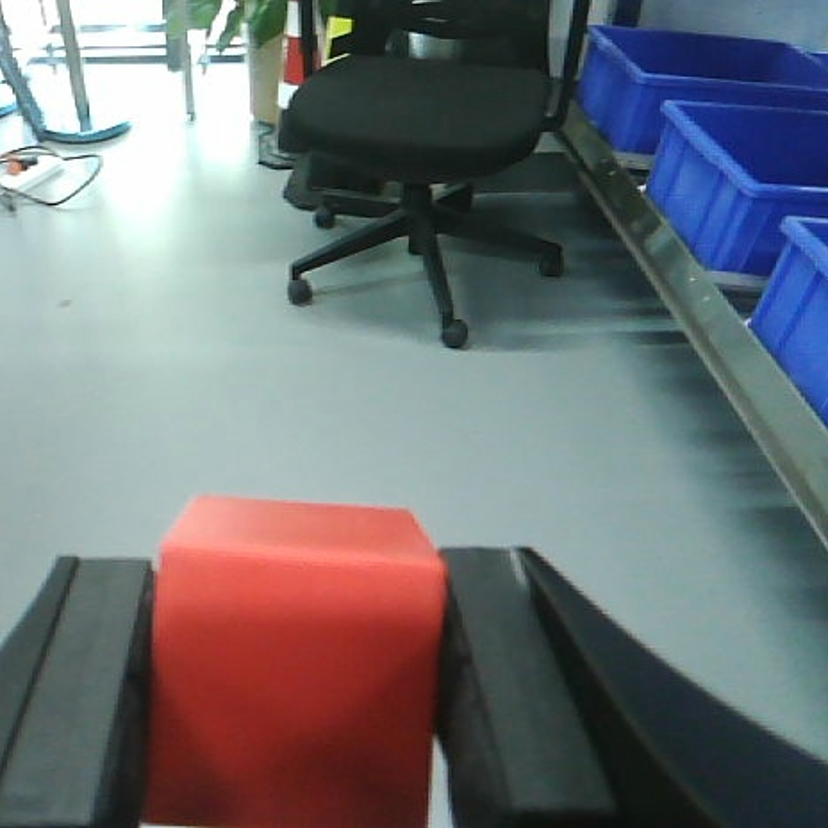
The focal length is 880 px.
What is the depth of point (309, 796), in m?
0.100
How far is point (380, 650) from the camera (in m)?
0.099
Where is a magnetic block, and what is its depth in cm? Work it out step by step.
Location: (297, 612)
Endpoints: (153, 658), (436, 673)
Size in the image = √((436 - 153)² + (673 - 658)²) = 283 px
Physical size ≈ 3.0 cm
Depth = focal length × physical size / size in the image = 880 × 3.0 / 283 = 9.3 cm
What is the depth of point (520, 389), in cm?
171.1
